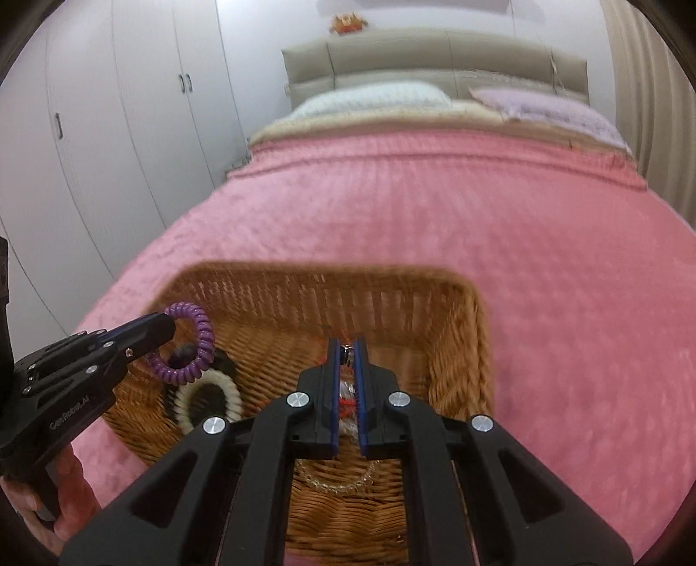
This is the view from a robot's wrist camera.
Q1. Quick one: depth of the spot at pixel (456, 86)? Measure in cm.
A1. 103.6 centimeters

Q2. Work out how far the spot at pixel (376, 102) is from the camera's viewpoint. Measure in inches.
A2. 33.2 inches

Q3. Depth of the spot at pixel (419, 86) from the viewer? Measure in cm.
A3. 83.9 centimeters

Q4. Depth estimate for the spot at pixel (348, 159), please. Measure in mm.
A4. 717 millimeters

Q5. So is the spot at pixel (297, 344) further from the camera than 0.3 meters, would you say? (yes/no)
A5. No

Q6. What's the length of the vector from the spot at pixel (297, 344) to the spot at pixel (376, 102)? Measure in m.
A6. 0.970 meters

